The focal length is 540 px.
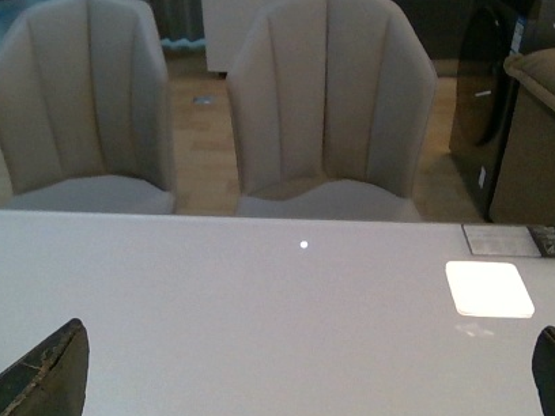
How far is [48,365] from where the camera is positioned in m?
0.08

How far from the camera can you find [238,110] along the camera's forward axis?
113.7 centimetres

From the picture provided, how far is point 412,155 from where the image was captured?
1.16m

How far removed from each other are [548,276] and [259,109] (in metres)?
0.67

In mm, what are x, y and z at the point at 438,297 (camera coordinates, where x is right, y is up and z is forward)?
(194, -107, 652)

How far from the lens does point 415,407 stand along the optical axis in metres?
0.52

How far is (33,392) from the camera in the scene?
78mm

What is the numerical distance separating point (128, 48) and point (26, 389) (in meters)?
1.17

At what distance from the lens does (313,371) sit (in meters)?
0.56

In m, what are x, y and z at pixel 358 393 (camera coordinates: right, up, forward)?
(0.079, -0.183, 0.529)

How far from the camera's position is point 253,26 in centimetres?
111.7

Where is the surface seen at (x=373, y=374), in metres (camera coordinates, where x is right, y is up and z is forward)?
(0.098, -0.171, 0.552)

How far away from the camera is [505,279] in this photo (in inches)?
26.73

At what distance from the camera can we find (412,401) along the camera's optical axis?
52.1 cm
